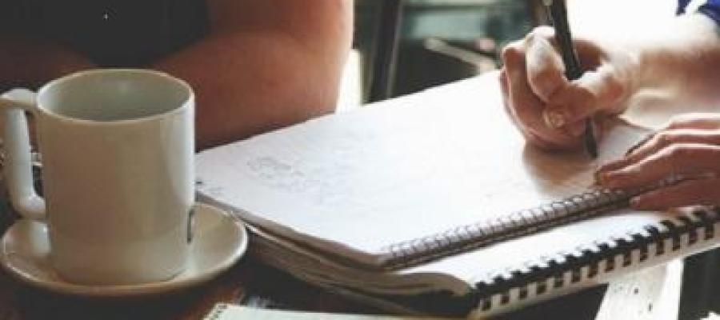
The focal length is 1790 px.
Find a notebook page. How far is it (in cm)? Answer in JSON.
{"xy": [395, 170], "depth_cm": 110.6}
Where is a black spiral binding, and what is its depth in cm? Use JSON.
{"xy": [503, 228], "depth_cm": 101.9}
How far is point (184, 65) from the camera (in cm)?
126.3
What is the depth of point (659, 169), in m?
1.088
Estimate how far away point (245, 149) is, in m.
1.143
